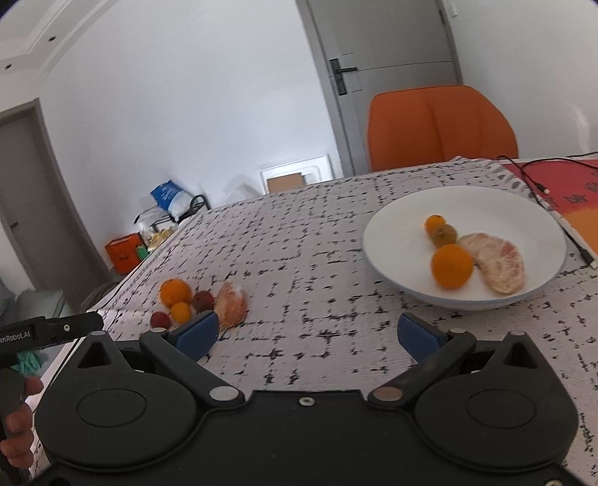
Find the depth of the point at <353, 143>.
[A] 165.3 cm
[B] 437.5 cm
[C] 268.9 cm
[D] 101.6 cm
[A]

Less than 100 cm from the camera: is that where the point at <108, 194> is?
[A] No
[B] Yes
[A]

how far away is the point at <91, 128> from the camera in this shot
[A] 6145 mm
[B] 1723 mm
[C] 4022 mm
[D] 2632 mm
[B]

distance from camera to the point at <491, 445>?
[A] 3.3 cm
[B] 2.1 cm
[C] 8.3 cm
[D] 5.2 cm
[A]

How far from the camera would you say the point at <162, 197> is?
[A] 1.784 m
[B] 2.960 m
[A]

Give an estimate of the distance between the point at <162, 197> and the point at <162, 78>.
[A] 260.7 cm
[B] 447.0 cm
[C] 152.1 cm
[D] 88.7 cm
[D]

